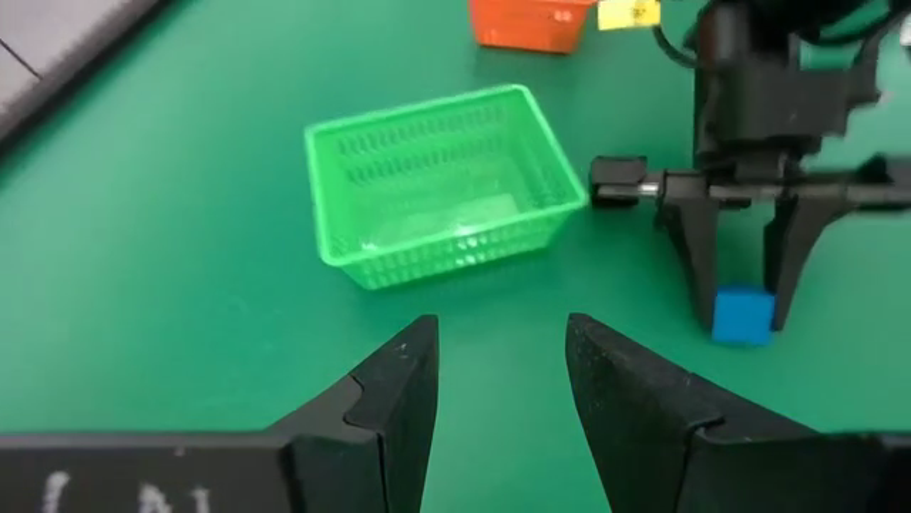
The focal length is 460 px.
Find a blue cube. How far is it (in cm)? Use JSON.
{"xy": [745, 305], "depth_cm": 25.5}
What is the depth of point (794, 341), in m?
0.268
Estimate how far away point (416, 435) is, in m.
0.077
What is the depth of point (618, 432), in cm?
7.9
